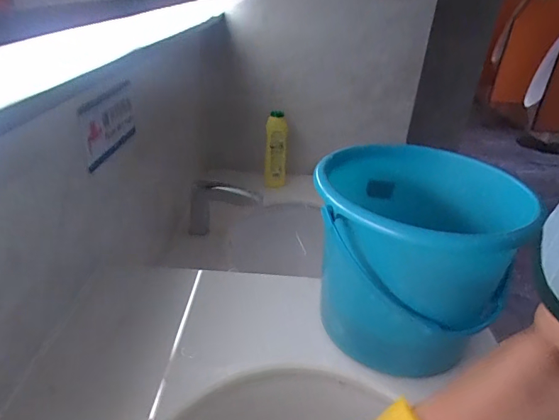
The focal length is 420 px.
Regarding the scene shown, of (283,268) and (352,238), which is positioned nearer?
(352,238)

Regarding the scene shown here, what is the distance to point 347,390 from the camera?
1.691ft

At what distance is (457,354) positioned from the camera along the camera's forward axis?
19.90 inches

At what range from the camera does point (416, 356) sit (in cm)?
51.0

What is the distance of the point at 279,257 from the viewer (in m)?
1.293

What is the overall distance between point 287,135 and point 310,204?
0.749ft

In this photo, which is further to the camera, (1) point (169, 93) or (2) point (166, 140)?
(2) point (166, 140)

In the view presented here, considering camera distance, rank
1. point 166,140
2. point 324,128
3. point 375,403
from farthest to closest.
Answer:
point 324,128 → point 166,140 → point 375,403

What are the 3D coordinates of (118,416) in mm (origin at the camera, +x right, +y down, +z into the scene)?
(-210, 271, 550)

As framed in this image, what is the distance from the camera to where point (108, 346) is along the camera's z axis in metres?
0.601

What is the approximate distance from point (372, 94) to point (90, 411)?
109.4 centimetres

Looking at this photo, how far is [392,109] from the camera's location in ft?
4.299

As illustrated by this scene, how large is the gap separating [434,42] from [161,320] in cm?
108.8

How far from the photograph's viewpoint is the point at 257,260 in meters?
1.269

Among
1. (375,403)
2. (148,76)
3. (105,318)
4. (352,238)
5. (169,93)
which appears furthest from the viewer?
(169,93)

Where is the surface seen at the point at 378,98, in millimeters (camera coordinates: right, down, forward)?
(303, -342, 1287)

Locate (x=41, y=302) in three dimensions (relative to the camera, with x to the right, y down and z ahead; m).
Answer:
(-0.297, 0.115, 0.524)

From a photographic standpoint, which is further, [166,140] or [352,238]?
[166,140]

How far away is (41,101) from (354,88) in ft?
3.328

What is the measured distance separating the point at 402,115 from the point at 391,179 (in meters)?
0.786

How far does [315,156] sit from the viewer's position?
4.561 ft

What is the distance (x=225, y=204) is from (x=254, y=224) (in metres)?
0.165

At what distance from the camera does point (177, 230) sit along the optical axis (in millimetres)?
1059
